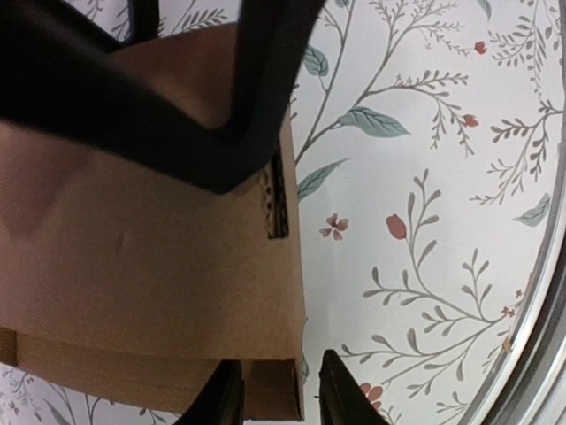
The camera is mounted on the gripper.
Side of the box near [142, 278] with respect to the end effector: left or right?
I'm going with left.
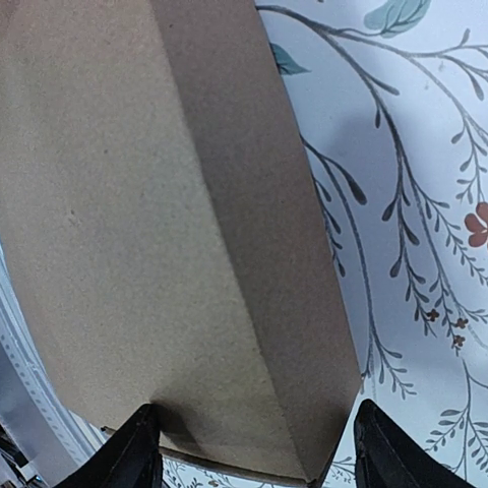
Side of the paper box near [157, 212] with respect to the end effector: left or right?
I'm going with left.
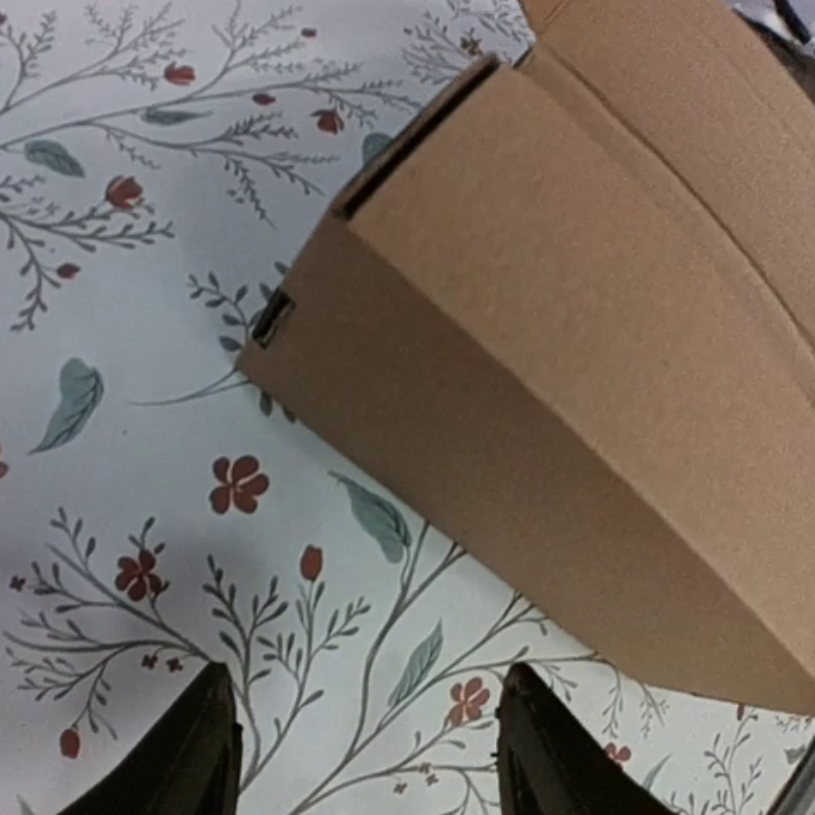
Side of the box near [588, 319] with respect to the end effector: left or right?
I'm going with right.
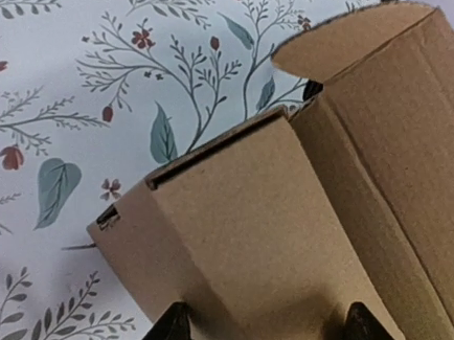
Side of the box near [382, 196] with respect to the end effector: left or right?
I'm going with right.
